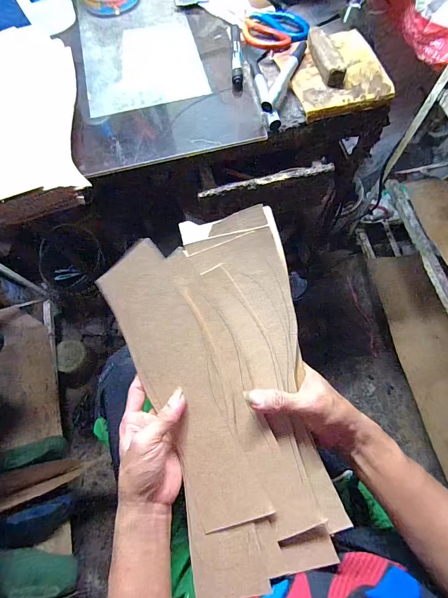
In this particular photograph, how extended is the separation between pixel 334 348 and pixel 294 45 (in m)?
0.750

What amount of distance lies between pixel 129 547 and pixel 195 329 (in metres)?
0.220

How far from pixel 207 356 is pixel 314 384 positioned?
122 mm

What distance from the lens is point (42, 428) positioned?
2.510 ft

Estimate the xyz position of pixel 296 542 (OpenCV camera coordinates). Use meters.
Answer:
(0.072, 0.242, 0.300)

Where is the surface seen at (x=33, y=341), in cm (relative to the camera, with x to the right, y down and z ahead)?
(-53.5, 11.9, 85.1)

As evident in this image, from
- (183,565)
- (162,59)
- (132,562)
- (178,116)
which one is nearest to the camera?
(132,562)

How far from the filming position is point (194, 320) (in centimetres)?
35.2

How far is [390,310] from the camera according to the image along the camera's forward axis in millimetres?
823

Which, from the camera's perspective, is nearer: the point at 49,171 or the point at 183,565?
the point at 183,565

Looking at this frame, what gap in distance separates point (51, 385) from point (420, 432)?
1007mm

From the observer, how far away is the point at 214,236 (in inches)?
13.57

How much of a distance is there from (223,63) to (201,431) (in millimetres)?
549

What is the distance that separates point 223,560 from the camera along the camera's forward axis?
316 mm

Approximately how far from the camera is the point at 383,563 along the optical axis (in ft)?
0.969

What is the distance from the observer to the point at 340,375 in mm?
898

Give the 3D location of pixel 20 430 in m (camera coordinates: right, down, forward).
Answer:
(-0.497, 0.321, 0.737)

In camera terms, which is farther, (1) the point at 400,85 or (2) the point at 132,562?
(1) the point at 400,85

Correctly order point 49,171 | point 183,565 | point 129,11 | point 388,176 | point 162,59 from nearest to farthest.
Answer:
point 183,565 < point 49,171 < point 162,59 < point 129,11 < point 388,176

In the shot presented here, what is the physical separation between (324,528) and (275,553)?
5.5cm

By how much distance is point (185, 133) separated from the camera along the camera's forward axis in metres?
0.436

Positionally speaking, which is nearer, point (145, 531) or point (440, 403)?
point (145, 531)

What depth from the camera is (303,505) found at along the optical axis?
306mm
